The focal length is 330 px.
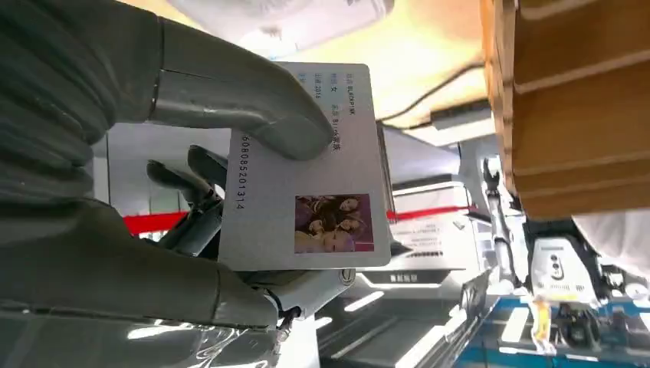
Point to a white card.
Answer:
(306, 176)

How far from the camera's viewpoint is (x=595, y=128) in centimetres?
18.4

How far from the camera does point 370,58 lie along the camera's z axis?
0.268m

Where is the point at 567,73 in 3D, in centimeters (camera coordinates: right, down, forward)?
(10.2, -4.8, 13.9)

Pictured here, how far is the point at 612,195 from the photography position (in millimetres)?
218

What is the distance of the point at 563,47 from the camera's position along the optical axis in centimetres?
14.3

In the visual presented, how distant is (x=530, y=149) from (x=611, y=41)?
73 mm

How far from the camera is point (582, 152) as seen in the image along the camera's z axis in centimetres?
18.5

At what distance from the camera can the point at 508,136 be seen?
0.579ft

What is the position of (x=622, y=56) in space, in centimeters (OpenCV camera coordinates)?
(11.8, -5.2, 13.1)

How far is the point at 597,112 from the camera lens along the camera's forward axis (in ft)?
0.609

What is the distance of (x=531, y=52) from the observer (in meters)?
0.148
